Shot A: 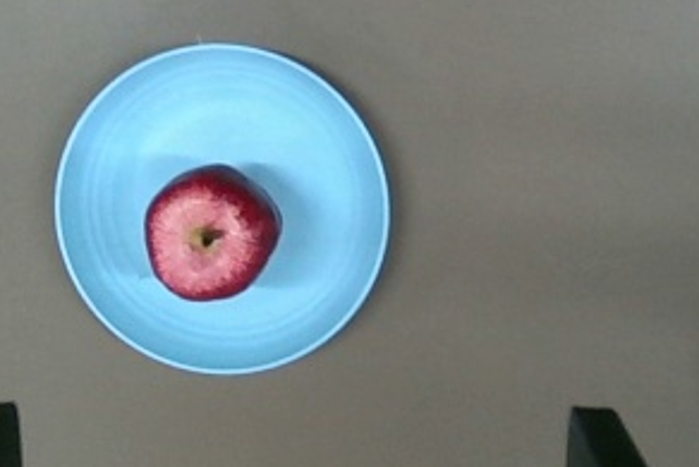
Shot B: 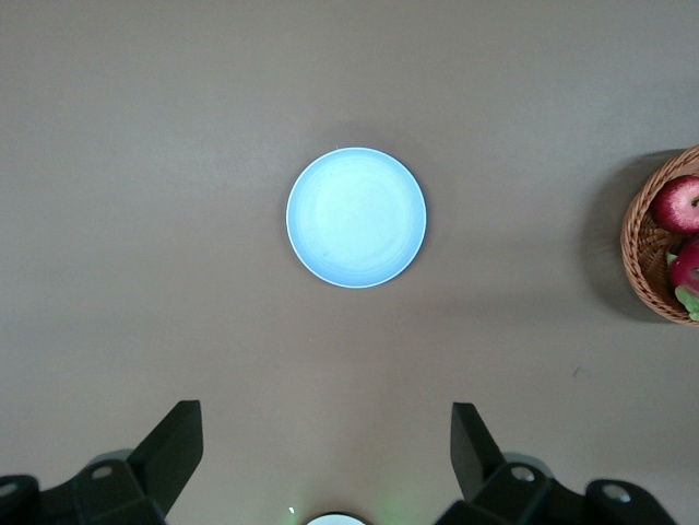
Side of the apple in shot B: right.
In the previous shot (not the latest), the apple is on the left.
